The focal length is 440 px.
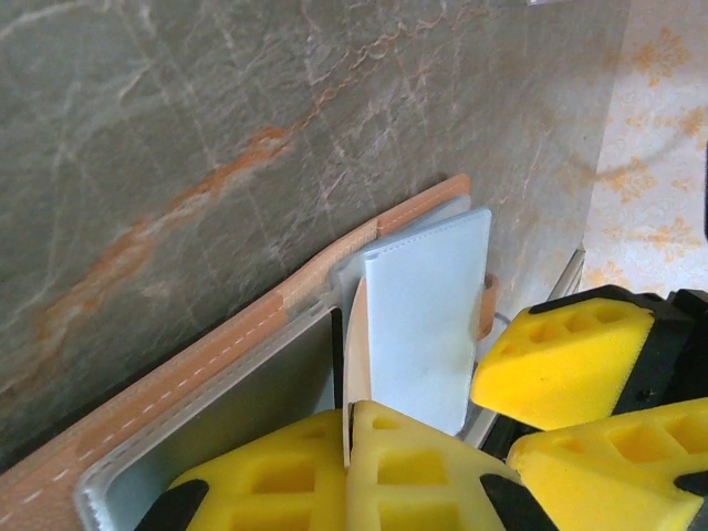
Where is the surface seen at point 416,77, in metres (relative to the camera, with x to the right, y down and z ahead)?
(0.019, -0.053, 0.121)

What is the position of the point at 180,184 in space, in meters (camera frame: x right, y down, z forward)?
(-0.027, -0.013, 0.069)

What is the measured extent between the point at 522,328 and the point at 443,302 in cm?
4.0

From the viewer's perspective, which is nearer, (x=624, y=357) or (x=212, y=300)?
(x=212, y=300)

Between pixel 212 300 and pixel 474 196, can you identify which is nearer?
pixel 212 300

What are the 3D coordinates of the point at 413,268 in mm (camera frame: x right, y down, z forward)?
(18, 0, 123)

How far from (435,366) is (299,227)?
0.077m

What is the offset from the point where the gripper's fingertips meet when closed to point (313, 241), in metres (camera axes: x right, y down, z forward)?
(-0.009, -0.040, 0.006)

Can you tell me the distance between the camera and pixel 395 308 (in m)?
0.123

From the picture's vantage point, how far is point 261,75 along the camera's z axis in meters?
0.077

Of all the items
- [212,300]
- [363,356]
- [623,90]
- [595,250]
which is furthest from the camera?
[595,250]

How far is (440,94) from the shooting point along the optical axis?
0.136 metres

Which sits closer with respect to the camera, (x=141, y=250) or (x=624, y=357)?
(x=141, y=250)

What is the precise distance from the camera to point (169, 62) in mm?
63

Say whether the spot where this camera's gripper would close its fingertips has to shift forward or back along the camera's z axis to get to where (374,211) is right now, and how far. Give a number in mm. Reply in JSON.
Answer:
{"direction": "forward", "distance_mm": 25}

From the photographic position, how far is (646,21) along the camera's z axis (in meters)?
0.492

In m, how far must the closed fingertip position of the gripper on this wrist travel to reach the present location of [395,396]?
0.044

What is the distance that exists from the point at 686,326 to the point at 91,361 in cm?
17.4

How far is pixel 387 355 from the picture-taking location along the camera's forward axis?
127 millimetres

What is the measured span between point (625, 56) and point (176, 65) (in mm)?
614

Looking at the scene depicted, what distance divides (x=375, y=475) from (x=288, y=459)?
16 mm

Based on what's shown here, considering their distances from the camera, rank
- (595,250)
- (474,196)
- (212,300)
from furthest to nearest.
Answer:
(595,250) > (474,196) > (212,300)

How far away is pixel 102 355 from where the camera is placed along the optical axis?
0.211ft

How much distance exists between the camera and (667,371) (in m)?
0.154

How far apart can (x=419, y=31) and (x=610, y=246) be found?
58.8 centimetres

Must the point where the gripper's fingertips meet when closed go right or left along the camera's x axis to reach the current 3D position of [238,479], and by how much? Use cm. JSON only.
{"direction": "left", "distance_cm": 1.7}

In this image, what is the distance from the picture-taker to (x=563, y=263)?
45.1 centimetres
